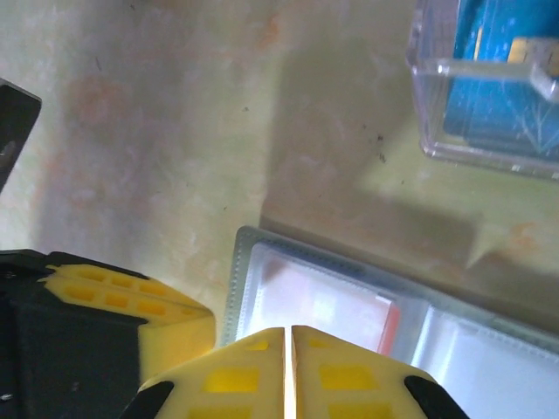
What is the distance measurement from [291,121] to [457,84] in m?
0.07

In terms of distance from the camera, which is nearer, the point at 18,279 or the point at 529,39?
the point at 529,39

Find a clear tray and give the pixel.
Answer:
[427,106]

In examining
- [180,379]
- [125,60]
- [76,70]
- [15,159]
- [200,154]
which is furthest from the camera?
[76,70]

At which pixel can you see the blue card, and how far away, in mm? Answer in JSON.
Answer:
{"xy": [494, 106], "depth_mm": 86}

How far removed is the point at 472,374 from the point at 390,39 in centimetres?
11.3

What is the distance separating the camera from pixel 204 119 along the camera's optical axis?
16.8 centimetres

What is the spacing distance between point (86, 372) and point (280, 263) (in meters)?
0.07

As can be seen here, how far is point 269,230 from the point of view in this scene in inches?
6.01

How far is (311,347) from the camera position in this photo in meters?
0.08

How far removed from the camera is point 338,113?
13.0cm

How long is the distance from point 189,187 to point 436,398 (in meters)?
0.15

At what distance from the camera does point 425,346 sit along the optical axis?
0.367 feet

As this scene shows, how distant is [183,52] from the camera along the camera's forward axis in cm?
17.2

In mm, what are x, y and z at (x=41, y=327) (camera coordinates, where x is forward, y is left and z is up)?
(96, 69, -34)

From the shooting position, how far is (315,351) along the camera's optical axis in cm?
7.5

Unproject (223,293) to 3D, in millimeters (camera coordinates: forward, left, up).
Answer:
(172, 30, -42)

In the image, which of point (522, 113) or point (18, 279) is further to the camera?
point (18, 279)

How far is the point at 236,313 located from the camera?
0.16 metres

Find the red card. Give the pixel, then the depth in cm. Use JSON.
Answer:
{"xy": [349, 310], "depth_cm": 12.4}
